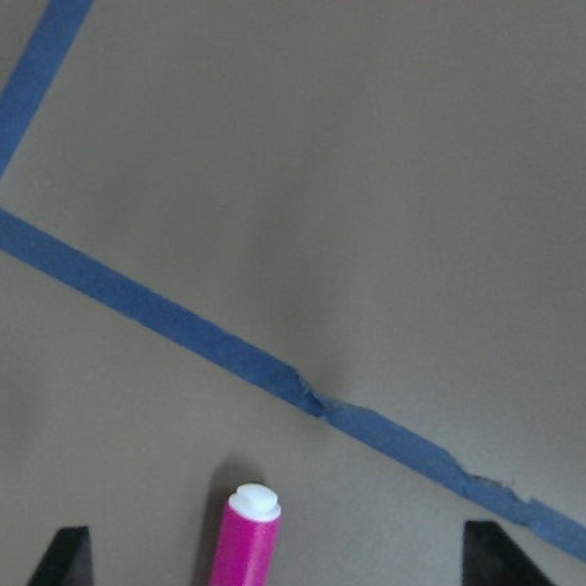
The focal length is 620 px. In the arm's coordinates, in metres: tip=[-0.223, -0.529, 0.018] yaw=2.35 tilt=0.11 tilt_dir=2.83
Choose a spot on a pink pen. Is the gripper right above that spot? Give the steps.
Pink pen: pixel (253, 509)
Where the gripper would land: (263, 515)
Error right in the image ≈ -0.003 m
Error up in the image ≈ 0.001 m
Image right, in the arm's axes = (cos(yaw), sin(yaw)) = (cos(2.35), sin(2.35)) = (-0.703, 0.711)
Image up, in the arm's axes = (-sin(yaw), cos(yaw)) = (-0.711, -0.703)
Move = error right × image right + error up × image up = -0.003 × (-0.703, 0.711) + 0.001 × (-0.711, -0.703) = (0.001, -0.003) m
Target = tip + move = (-0.223, -0.529) + (0.001, -0.003) = (-0.222, -0.532) m
Distance to move = √(0.001² + (-0.003)²) = 0.003 m
Lined up (within 0.02 m)? 0.003 < 0.02, so yes
